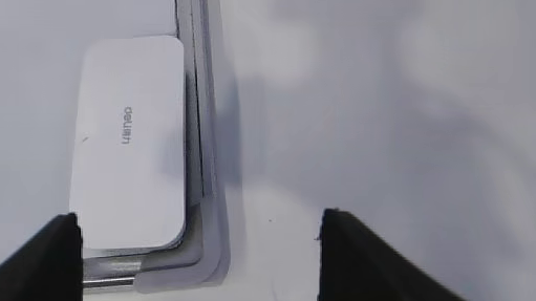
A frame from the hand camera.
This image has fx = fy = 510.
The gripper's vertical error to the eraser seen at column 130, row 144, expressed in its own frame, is 1.9 inches down.
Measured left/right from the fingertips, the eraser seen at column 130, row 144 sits 1.4 inches left.
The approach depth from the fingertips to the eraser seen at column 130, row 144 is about 6.3 inches.
